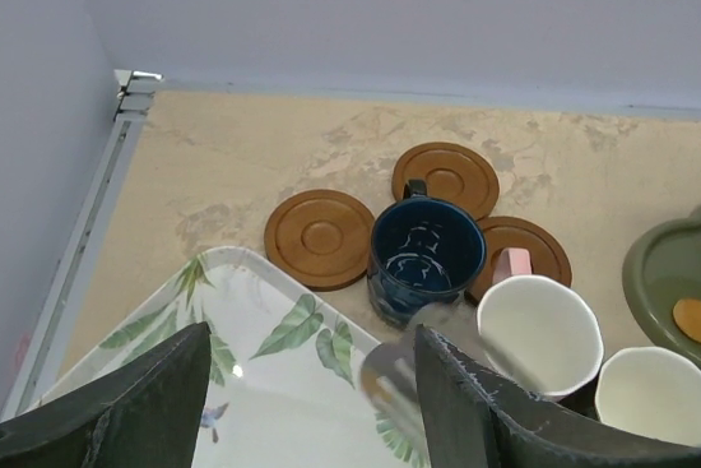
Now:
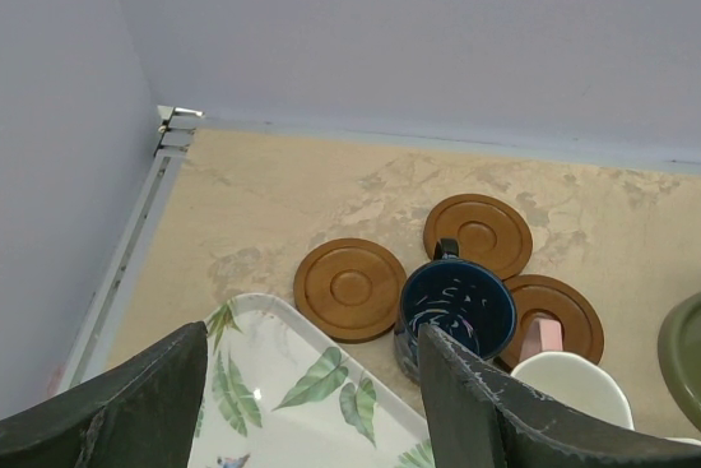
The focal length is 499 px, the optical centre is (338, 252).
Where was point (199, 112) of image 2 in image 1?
[158, 76]
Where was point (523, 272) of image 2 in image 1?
[491, 214]
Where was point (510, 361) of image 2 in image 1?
[479, 294]
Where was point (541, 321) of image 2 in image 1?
[510, 251]
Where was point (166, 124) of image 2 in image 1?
[124, 89]
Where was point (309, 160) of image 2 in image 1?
[273, 116]
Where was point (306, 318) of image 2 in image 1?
[279, 268]
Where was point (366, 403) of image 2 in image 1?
[343, 347]
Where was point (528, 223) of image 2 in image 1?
[494, 168]
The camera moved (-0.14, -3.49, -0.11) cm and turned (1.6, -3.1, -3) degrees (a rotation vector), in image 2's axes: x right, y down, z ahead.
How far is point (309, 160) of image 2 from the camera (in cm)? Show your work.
In image 1: (273, 116)
Lens distortion: small
Without the rotation = (273, 116) rotated by (-1.6, 3.1, 3) degrees = (307, 129)
Disparity in y = 129 - 160 = -31 px
Pixels from centre = 129 - 252 = -123 px
Depth = (focal length * move down - pixels from centre * move ahead) / disparity = (499 * (-3.49) - (-123) * (-0.11)) / (-31) = (-1741.51 - 13.53) / (-31) = -1755.04 / (-31) = 56.6 cm
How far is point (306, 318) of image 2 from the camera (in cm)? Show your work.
In image 1: (279, 268)
Lens distortion: small
Without the rotation = (279, 268) rotated by (-1.6, 3.1, 3) degrees = (305, 279)
Disparity in y = 279 - 318 = -39 px
Pixels from centre = 279 - 252 = 27 px
Depth = (focal length * move down - pixels from centre * move ahead) / disparity = (499 * (-3.49) - 27 * (-0.11)) / (-39) = (-1741.51 - (-2.97)) / (-39) = -1738.54 / (-39) = 44.6 cm
